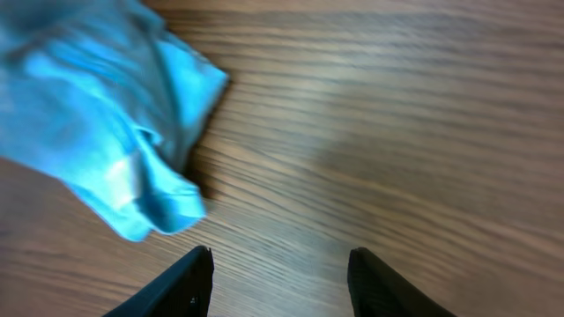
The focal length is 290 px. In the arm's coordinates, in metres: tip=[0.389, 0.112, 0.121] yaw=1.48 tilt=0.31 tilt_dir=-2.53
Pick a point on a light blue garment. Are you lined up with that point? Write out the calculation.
Light blue garment: at (110, 89)
Spot straight below the gripper: (314, 171)
Gap right in the picture: about -0.123 m
Gap up in the picture: about 0.059 m
Picture right, in the arm's axes = (cos(yaw), sin(yaw)) = (cos(1.48), sin(1.48)) = (0.091, 0.996)
Picture up, in the arm's axes = (-sin(yaw), cos(yaw)) = (-0.996, 0.091)
Move = gap right * picture right + gap up * picture up = -0.123 * (0.091, 0.996) + 0.059 * (-0.996, 0.091) = (-0.070, -0.117) m
New position = tip + move = (0.389, 0.112) + (-0.070, -0.117) = (0.319, -0.005) m
Distance to move = sqrt((-0.070)^2 + (-0.117)^2) = 0.136 m
Lined up (within 0.02 m)? 0.136 >= 0.02, so no
